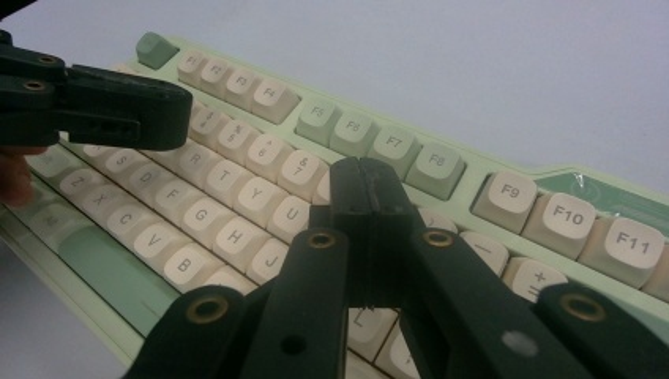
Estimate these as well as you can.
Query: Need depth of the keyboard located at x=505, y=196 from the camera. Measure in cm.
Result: 12 centimeters
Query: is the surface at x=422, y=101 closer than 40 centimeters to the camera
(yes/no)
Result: yes
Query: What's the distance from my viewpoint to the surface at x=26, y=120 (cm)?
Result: 11 centimeters
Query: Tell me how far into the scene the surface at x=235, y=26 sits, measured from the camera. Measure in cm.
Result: 27 centimeters
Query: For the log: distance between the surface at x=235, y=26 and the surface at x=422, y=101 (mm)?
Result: 167 millimeters
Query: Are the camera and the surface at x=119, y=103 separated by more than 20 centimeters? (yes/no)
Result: no
